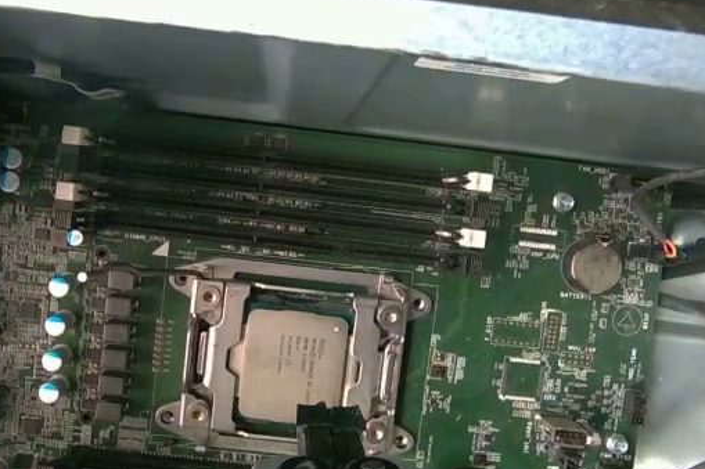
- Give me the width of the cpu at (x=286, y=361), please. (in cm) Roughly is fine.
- Approx. 4 centimeters
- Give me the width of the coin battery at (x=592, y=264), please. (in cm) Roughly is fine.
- Approx. 2 centimeters
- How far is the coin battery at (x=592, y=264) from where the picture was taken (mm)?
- Approx. 214 millimeters
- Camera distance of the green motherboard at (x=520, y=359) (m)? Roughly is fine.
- Approx. 0.22 meters
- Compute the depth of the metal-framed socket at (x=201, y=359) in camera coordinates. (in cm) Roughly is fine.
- Approx. 21 centimeters
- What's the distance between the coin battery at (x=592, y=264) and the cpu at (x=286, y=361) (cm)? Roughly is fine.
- Approx. 13 centimeters
